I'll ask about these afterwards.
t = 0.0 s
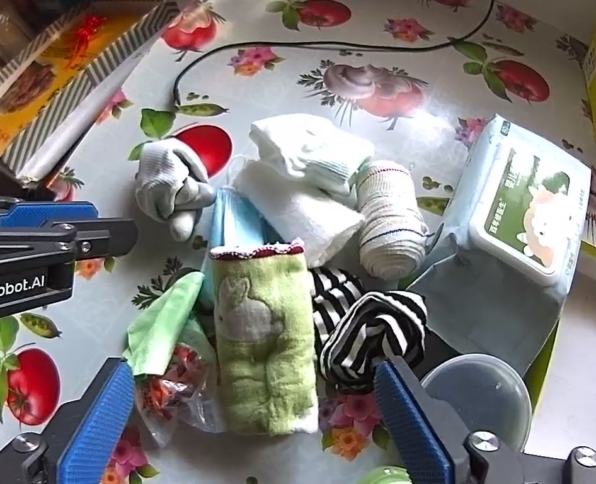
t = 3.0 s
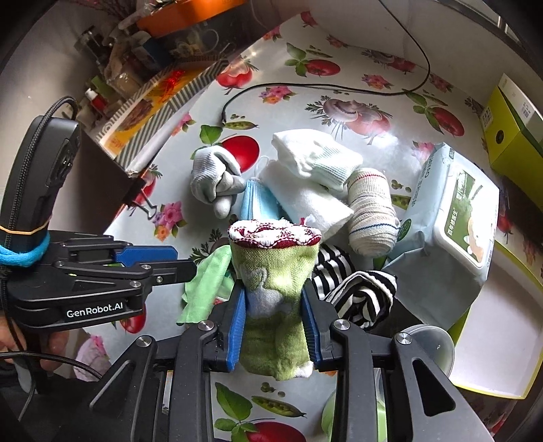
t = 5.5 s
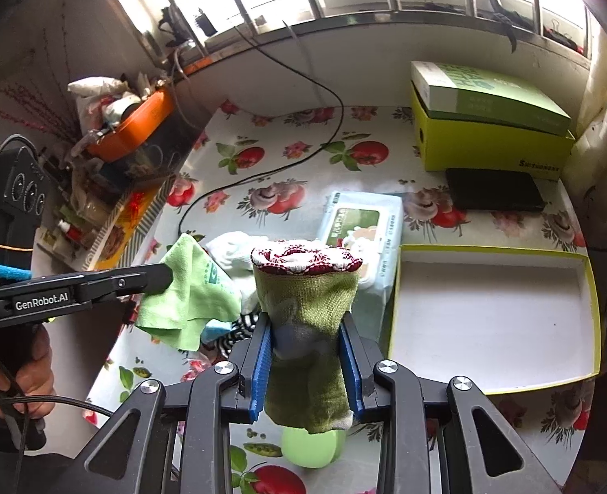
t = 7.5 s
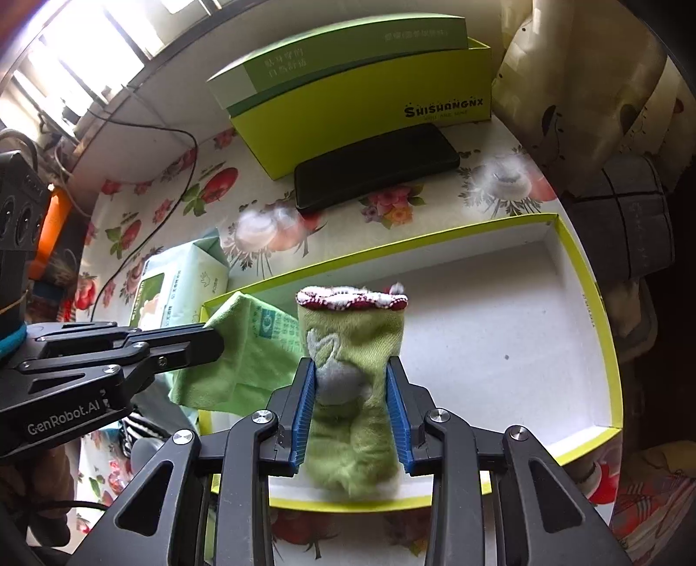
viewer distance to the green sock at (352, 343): 11 centimetres
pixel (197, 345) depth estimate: 12 centimetres
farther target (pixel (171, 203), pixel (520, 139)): pixel (171, 203)
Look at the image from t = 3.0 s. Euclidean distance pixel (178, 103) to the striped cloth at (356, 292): 43 centimetres
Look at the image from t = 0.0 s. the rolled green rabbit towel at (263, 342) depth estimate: 21 centimetres
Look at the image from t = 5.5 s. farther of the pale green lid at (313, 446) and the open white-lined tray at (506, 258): the open white-lined tray
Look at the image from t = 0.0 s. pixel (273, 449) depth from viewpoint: 22 centimetres
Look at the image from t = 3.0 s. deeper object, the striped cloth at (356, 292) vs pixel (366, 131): pixel (366, 131)
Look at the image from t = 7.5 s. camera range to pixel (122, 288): 33 centimetres
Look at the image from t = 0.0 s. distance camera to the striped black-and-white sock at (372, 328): 21 centimetres
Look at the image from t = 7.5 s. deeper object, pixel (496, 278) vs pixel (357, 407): pixel (496, 278)
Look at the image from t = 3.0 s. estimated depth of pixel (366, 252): 16 centimetres
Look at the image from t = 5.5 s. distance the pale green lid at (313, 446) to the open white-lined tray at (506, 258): 28 centimetres
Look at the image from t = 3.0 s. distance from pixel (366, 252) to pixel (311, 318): 10 centimetres
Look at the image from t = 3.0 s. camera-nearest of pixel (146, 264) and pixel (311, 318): pixel (311, 318)
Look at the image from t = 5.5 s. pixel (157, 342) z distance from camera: 33 centimetres
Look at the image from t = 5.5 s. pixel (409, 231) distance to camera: 30 centimetres
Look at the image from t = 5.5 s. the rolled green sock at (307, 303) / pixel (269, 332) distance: 2 centimetres
